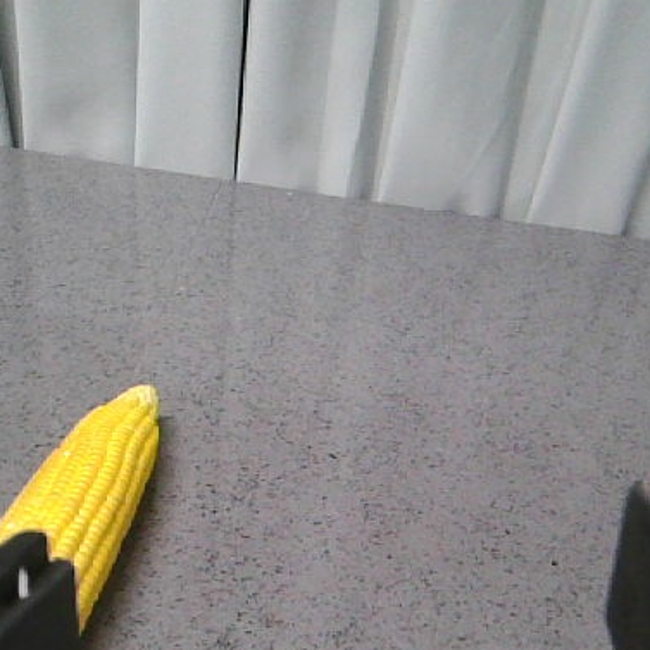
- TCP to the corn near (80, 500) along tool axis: 21.3 centimeters.
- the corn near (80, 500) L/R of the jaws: Left.
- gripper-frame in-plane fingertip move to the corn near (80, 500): Left: 10.6 centimeters, then down: 11.2 centimeters.
